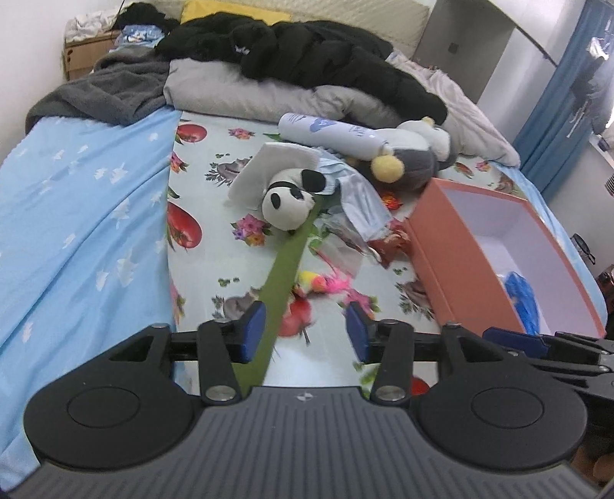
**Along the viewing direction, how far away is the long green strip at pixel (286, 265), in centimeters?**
36.1 centimeters.

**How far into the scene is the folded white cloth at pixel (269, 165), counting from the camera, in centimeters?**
38.9 centimeters.

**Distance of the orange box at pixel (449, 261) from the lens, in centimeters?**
37.1 centimeters.

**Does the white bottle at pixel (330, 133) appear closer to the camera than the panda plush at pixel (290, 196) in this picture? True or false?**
False.

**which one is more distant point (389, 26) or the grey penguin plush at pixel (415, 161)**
Point (389, 26).

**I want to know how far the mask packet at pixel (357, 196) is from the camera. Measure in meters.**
0.458 meters.

